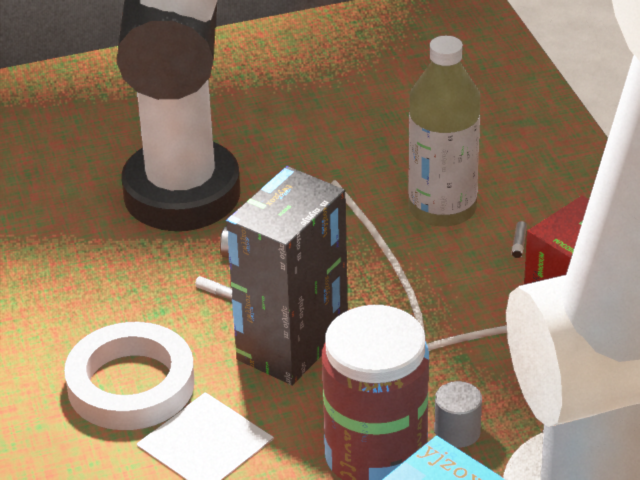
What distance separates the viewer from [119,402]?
1657mm

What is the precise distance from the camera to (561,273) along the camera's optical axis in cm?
158.4

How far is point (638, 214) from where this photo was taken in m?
1.26

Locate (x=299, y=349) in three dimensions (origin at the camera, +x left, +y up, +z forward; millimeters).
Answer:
(18, -96, 1688)

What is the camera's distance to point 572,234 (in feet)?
5.20

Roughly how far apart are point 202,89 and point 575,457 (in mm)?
545

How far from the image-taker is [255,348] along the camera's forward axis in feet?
5.59

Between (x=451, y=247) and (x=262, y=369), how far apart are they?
9.67 inches

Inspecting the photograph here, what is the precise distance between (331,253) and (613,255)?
1.358 ft

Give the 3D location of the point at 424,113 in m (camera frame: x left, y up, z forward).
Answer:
(-0.098, 0.118, 1.790)

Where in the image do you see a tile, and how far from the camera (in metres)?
(205, 441), 1.649 metres

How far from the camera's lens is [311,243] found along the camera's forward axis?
163.5 centimetres

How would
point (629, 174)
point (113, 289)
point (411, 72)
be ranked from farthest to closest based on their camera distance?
point (411, 72) > point (113, 289) > point (629, 174)

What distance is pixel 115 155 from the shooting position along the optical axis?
196.9cm

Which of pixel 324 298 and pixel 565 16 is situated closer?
pixel 324 298

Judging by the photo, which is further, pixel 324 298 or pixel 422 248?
pixel 422 248

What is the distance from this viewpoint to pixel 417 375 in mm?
1536

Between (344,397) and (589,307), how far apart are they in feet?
0.85
